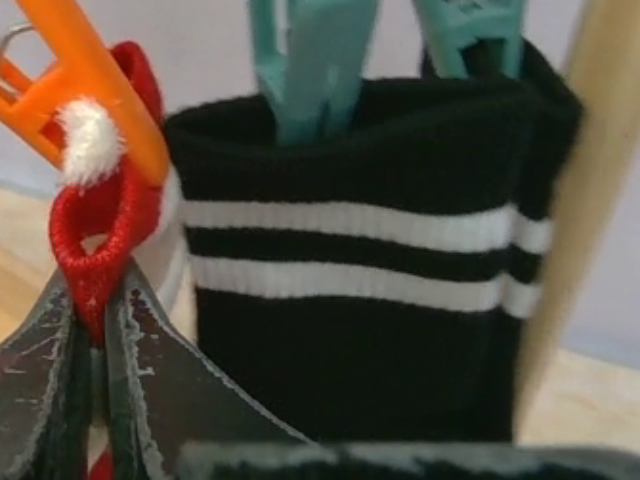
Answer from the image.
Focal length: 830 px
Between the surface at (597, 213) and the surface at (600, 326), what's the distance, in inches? ~19 in.
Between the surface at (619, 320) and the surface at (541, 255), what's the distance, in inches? ~19 in.
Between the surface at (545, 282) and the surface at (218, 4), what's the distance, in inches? ~17 in.
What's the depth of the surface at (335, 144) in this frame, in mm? ~173 mm.
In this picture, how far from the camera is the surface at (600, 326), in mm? ~656 mm.
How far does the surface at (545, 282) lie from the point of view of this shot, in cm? ~21 cm.
